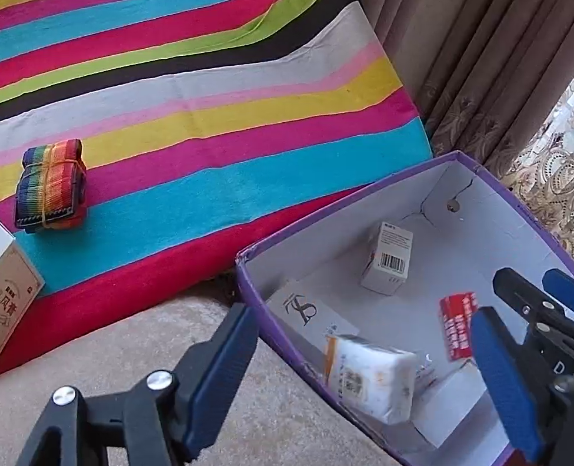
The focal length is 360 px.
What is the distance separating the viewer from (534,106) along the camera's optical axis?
72.6cm

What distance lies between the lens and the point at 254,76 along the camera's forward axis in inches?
16.35

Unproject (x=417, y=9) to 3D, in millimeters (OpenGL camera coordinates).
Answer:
(241, 449, -588)

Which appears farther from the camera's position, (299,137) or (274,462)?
(299,137)

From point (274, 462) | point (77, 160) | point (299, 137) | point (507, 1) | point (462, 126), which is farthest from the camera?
point (462, 126)

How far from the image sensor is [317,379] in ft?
0.707

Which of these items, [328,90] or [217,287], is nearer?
[217,287]

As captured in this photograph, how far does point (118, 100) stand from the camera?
1.147ft

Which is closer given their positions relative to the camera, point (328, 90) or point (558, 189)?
point (328, 90)

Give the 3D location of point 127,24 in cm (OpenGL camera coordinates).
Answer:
(-25.3, 29.3, -43.4)

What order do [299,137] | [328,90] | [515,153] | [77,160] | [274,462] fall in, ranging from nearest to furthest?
[274,462], [77,160], [299,137], [328,90], [515,153]

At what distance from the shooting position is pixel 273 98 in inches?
15.49

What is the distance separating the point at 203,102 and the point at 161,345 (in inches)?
10.63

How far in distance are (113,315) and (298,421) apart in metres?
0.142

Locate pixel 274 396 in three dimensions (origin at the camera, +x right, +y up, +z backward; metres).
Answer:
(-0.009, -0.086, -0.178)

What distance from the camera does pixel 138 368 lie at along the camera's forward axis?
0.553 feet

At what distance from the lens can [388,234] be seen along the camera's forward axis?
1.282 ft

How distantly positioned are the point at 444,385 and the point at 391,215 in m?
0.214

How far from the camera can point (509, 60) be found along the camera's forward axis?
730 millimetres

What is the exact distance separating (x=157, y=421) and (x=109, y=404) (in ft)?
0.063

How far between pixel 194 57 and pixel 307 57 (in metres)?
0.150

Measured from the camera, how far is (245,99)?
0.383 meters

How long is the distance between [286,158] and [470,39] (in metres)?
0.793
